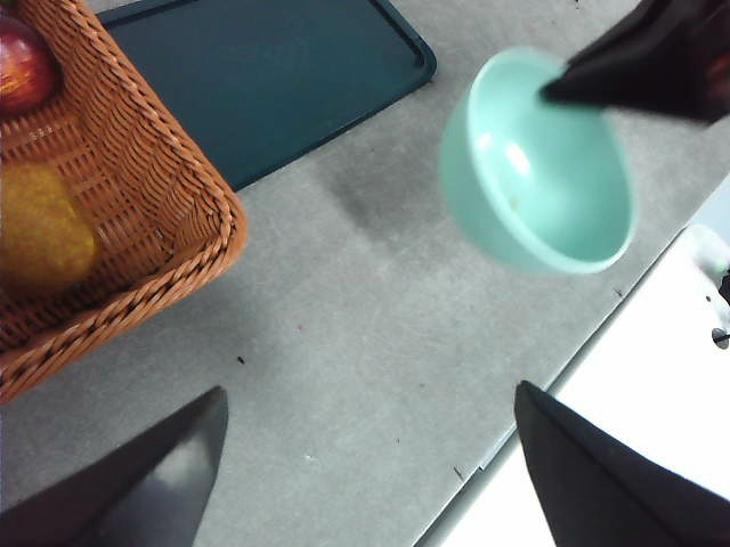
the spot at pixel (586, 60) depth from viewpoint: 10.9 in
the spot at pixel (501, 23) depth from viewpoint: 20.9 in
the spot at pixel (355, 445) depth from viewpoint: 12.8 in
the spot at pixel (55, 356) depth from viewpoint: 9.3 in
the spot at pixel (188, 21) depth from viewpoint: 15.7 in
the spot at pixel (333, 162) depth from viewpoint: 15.7 in
